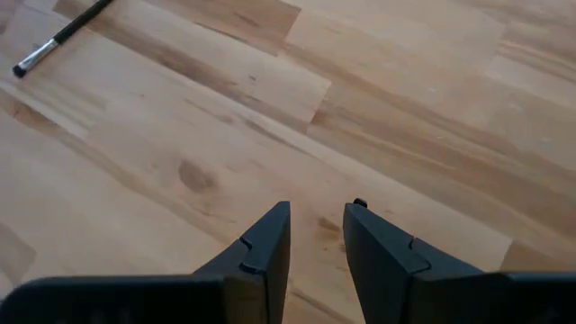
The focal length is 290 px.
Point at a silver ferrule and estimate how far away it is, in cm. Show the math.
Pixel: (34, 58)
Opposite edges: (22, 68), (56, 41)
Size in the image = √((56 − 22)² + (68 − 41)²) = 43 px
Physical size ≈ 4.0 cm
Depth = focal length × physical size / size in the image = 290 × 4.0 / 43 = 27.0 cm
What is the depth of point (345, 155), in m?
0.20
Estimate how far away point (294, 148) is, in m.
0.21
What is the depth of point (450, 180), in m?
0.18
